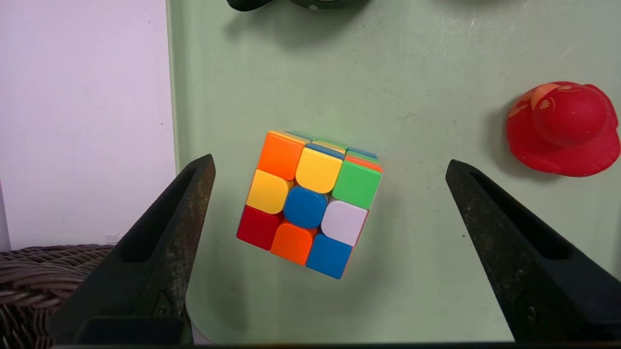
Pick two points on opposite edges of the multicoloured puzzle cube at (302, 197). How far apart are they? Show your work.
Real size ≈ 5.5 cm
Opposite edges: (252, 180), (365, 219)
Apparent size = √((365 - 252)² + (219 - 180)²) = 120 px
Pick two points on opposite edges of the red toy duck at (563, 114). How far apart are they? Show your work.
Real size ≈ 4.6 cm
Opposite edges: (563, 81), (563, 175)
Apparent size = 175 - 81 = 94 px
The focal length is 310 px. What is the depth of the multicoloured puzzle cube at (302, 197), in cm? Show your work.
Depth = focal length × real size / apparent size = 310 × 5.5 / 120 = 14.2 cm
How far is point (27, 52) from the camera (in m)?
0.234
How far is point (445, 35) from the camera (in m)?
0.171
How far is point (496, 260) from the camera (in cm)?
9.2
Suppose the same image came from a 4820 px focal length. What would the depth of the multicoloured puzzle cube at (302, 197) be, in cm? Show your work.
Depth = focal length × real size / apparent size = 4820 × 5.5 / 120 = 220.9 cm
